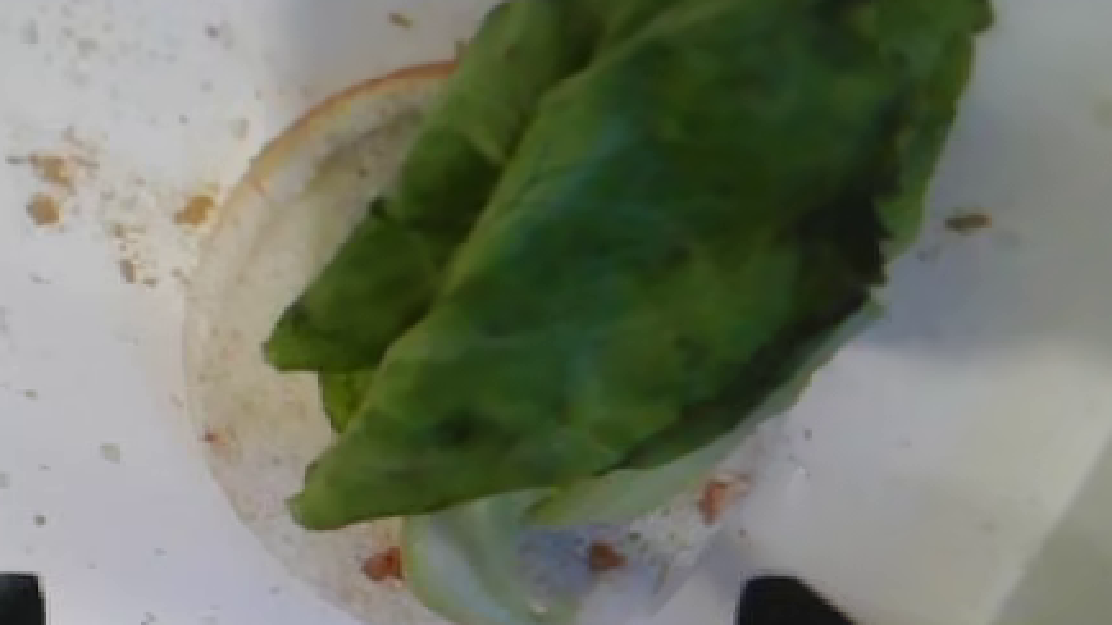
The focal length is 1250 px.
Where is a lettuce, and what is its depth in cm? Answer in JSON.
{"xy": [644, 242], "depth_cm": 14.8}
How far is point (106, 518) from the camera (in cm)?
21.8
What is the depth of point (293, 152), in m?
0.174
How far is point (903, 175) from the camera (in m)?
0.145
